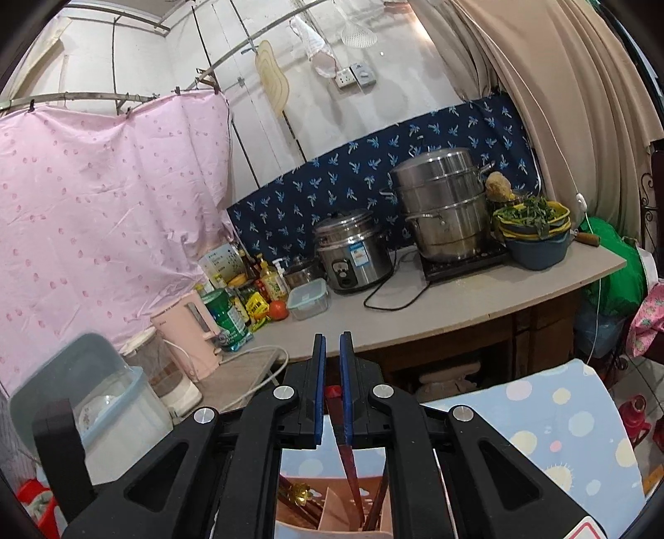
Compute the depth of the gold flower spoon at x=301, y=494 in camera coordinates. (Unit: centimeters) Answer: 21.6
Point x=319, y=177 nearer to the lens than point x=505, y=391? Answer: No
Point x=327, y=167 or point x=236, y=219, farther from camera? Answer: point x=236, y=219
